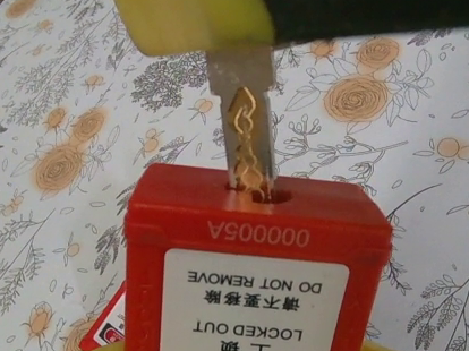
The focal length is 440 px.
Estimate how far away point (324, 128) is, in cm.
27.6
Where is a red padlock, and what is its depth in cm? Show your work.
Location: (253, 313)
Edges: (126, 297), (367, 322)
Size in pixels = √((367 - 126)² + (322 - 297)²) = 242 px
Real size ≈ 3.7 cm
Depth = focal length × real size / size in pixels = 440 × 3.7 / 242 = 6.7 cm
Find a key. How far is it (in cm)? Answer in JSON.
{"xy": [244, 99], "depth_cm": 6.4}
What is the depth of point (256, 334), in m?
0.07
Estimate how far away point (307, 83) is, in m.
0.30
